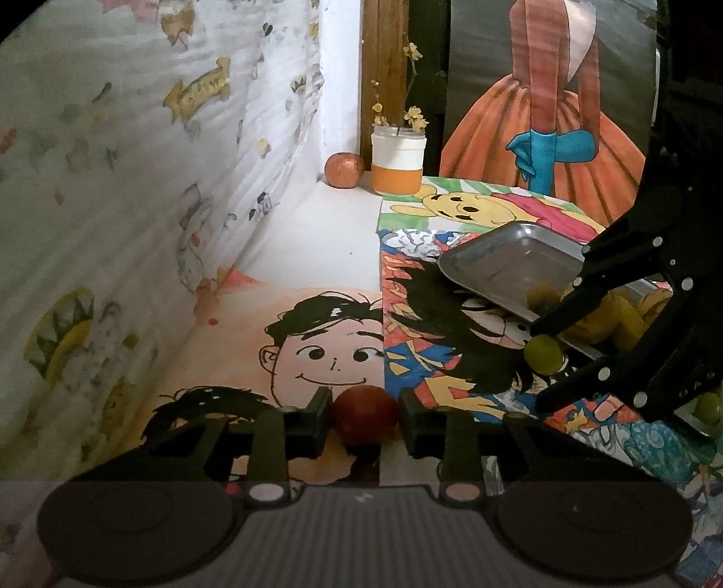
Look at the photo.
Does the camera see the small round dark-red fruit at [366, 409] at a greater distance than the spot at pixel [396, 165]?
Nope
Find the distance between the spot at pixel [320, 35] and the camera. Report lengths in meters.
Approximately 0.418 meters
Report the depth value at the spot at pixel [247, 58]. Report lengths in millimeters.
Approximately 173 millimeters
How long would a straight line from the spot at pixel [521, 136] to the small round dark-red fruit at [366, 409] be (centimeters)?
Approximately 79.5 centimeters
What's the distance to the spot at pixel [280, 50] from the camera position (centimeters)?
Approximately 23.5 centimeters
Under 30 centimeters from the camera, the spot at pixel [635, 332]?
Yep
